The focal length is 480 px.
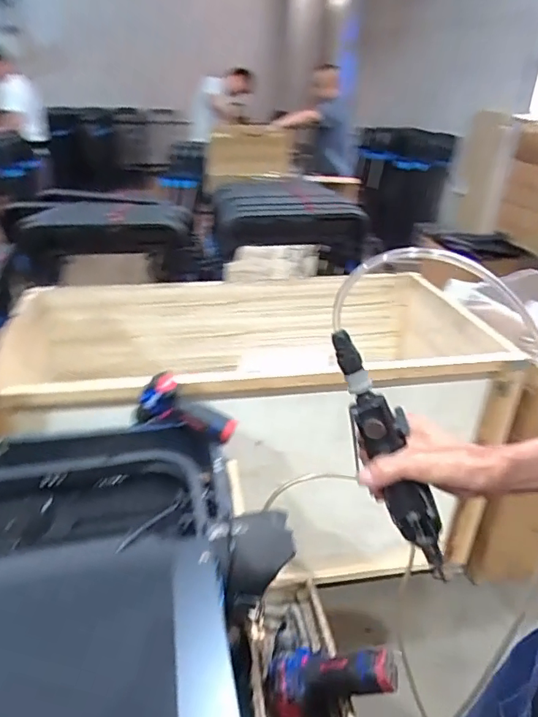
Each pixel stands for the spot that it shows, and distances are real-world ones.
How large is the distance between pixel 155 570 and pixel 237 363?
120.6 cm

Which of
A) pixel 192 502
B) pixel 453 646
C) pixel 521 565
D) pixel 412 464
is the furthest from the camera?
pixel 521 565

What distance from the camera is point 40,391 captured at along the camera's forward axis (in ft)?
3.326

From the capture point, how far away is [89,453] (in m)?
1.027

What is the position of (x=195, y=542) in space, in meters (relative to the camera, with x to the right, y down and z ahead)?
(-0.088, 0.221, 0.581)

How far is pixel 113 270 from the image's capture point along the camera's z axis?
162.2 cm

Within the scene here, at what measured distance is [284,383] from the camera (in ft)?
3.543

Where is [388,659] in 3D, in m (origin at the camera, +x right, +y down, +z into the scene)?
(0.171, 0.431, 0.694)

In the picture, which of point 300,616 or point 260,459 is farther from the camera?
point 260,459

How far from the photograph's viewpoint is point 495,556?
1587 mm

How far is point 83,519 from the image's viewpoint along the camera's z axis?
0.667 metres

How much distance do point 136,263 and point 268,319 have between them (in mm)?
475

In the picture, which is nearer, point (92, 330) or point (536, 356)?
point (536, 356)

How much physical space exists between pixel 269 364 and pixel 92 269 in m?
0.689

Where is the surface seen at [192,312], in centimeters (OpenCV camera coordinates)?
(-25.1, -15.1, 158.5)

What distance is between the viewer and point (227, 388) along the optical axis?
1055 millimetres

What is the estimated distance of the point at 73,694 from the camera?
1.516ft

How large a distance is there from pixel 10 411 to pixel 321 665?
0.742 meters

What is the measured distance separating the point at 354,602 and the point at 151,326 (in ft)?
3.525

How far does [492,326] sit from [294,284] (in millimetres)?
620

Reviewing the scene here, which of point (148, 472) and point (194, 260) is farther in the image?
point (194, 260)

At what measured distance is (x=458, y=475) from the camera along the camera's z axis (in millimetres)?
466

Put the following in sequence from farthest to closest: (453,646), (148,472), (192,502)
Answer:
(453,646)
(148,472)
(192,502)
